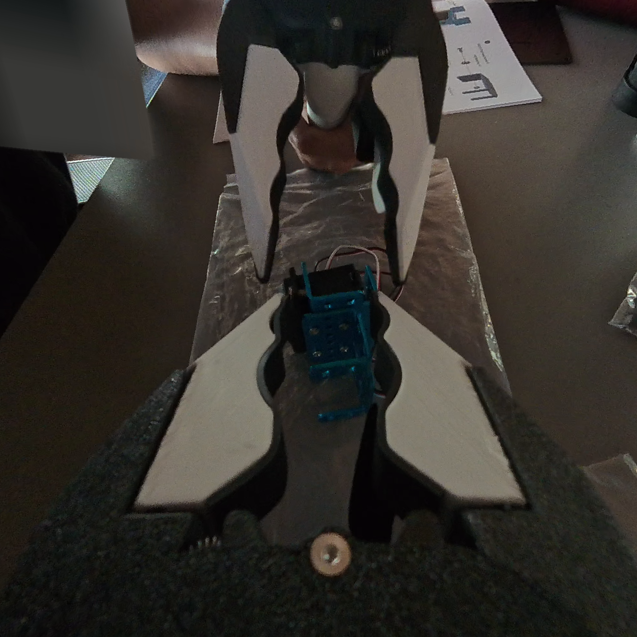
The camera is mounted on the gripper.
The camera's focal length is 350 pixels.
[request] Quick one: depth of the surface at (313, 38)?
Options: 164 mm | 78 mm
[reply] 164 mm
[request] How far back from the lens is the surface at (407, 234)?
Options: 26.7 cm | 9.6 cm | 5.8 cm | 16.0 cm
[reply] 16.0 cm
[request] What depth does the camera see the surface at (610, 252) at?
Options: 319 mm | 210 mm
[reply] 210 mm
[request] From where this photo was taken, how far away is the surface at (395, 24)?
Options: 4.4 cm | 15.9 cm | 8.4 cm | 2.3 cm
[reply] 15.9 cm
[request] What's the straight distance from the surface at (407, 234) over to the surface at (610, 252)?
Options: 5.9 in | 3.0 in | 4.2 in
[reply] 5.9 in
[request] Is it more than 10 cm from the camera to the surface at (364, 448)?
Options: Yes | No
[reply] Yes
